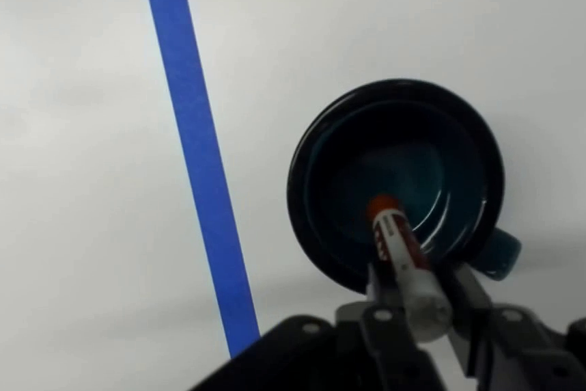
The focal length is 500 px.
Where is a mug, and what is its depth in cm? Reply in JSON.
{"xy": [399, 140], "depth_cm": 30.5}
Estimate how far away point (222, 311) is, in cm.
34.6
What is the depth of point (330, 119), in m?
0.23
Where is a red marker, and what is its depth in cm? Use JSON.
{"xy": [426, 303], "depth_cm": 15.5}
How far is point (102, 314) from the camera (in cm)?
34.9
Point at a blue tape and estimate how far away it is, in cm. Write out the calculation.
Location: (171, 14)
Opposite edges: (189, 174), (223, 167)
Apparent size = √((223 - 189)² + (174 - 167)²) = 35 px
Physical size ≈ 2.3 cm
Distance from the camera = focal length · physical size / apparent size = 500 · 2.3 / 35 = 32.9 cm
